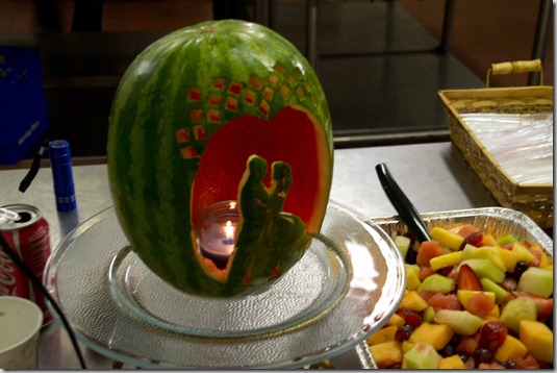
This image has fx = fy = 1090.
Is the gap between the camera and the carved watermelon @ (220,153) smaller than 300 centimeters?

Yes

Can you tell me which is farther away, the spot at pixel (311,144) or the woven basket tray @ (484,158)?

The woven basket tray @ (484,158)

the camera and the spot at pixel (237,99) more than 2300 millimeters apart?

No

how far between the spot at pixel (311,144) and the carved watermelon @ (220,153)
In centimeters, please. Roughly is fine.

10 centimeters

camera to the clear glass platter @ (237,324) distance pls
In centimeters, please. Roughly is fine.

113 centimeters

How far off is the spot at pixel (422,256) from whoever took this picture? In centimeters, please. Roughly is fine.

136 centimeters

